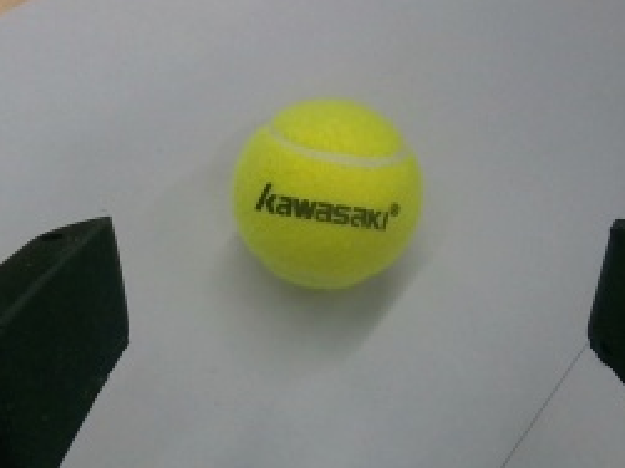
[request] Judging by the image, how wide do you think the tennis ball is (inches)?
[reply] I'd say 2.4 inches.
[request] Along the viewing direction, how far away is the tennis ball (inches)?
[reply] The depth is 6.5 inches.
